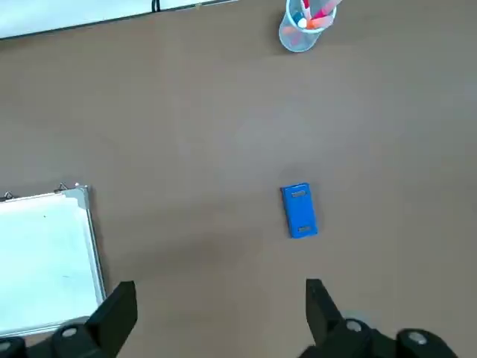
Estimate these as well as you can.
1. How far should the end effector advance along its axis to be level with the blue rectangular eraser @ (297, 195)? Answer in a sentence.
The blue rectangular eraser @ (297, 195) lies ahead of the gripper tips, along the gripper axis, by 0.431 meters.
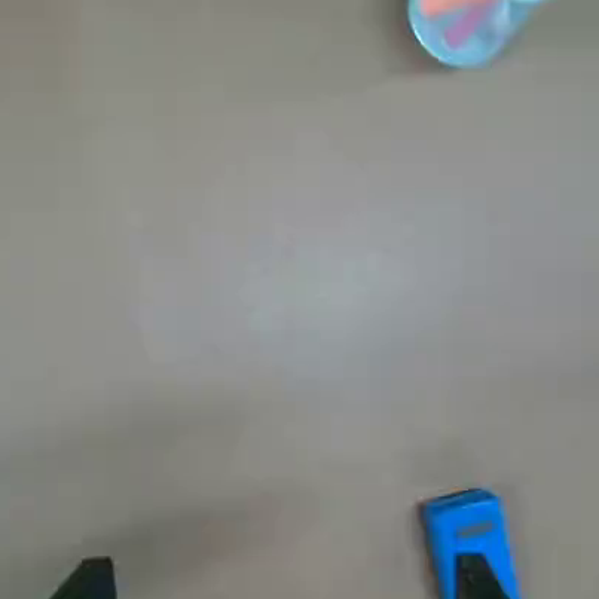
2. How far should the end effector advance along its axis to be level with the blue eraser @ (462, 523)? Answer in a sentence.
The blue eraser @ (462, 523) lies ahead of the gripper tips, along the gripper axis, by 0.257 meters.
